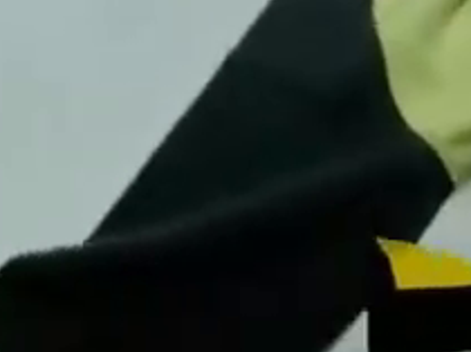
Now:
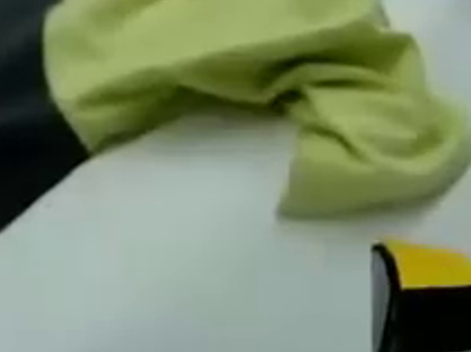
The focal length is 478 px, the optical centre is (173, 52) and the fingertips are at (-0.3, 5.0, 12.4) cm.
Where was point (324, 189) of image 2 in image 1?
out of view
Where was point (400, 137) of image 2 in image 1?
out of view
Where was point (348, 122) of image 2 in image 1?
out of view
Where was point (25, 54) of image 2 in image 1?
[369, 77]
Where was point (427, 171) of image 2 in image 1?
out of view
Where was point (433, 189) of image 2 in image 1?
out of view
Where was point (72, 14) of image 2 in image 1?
[403, 31]
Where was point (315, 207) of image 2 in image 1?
out of view
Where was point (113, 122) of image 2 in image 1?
out of view
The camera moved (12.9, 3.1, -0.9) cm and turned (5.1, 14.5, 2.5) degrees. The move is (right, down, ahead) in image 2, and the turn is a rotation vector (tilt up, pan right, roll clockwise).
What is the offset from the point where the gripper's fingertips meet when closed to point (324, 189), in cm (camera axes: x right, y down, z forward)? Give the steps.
Same point in image 1: out of view, so can't triangulate
Estimated depth ≈ 20.9 cm
Right of the camera ≈ 7.1 cm
Down from the camera ≈ 6.4 cm
Offset = (right, down, depth) − fingertips = (7.1, 6.4, 20.9) − (-0.3, 5.0, 12.4) = (7.4, 1.4, 8.5) cm
Between the fingers? no
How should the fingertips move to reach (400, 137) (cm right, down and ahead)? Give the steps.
Same point in image 1: out of view, so can't triangulate
Estimated depth ≈ 22.3 cm
Right of the camera ≈ 11.6 cm
Down from the camera ≈ 4.4 cm
Offset = (right, down, depth) − fingertips = (11.6, 4.4, 22.3) − (-0.3, 5.0, 12.4) = (11.9, -0.6, 9.9) cm
Between the fingers? no
